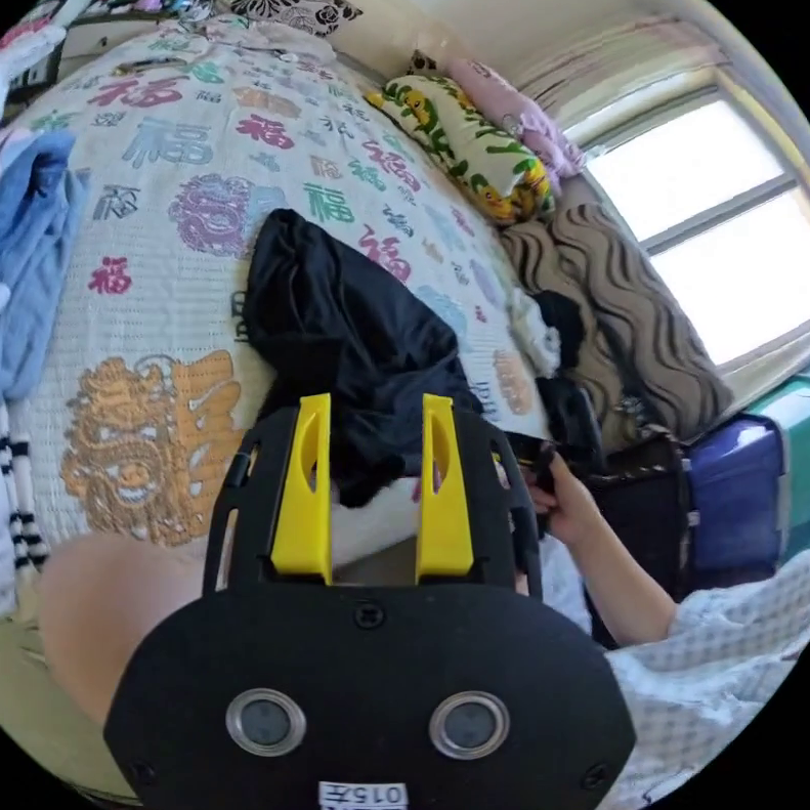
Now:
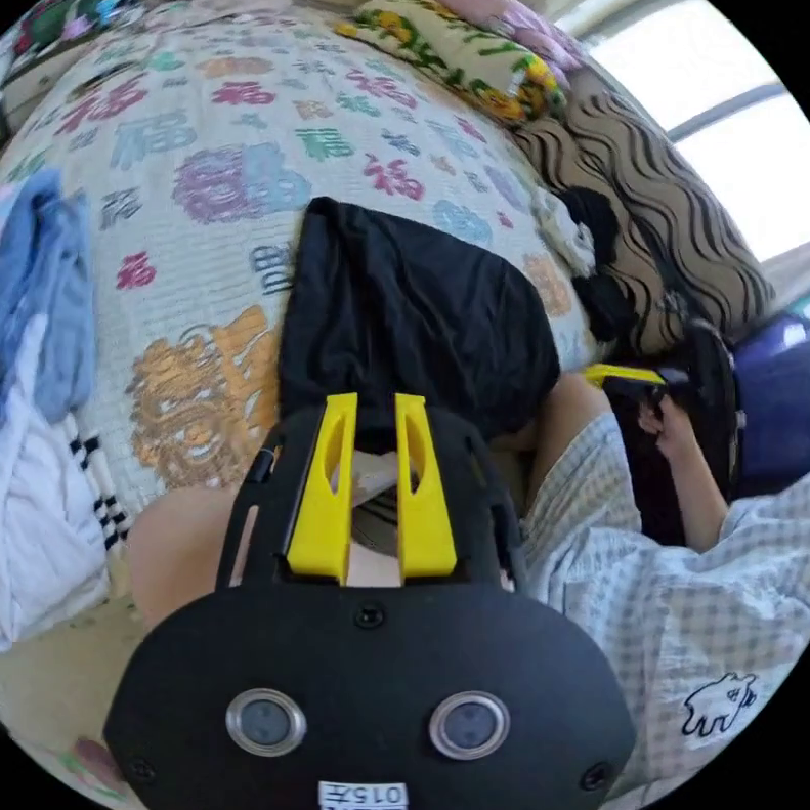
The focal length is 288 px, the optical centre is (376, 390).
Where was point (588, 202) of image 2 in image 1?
[559, 306]
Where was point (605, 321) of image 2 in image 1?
[563, 421]
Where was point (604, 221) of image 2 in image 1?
[572, 326]
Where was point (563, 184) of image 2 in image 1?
[538, 287]
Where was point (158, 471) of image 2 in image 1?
[83, 503]
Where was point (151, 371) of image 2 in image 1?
[98, 389]
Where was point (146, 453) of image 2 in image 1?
[74, 479]
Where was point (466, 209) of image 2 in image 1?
[447, 298]
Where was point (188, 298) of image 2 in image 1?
[157, 323]
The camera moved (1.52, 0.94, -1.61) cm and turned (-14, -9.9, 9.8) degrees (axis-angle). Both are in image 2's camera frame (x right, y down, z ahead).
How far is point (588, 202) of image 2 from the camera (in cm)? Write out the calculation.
Match in image 1: (559, 306)
Lens distortion: too large to triangulate
Depth ≈ 70.9 cm
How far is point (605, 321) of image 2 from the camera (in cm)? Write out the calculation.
Match in image 1: (563, 421)
Lens distortion: too large to triangulate
Depth ≈ 66.5 cm
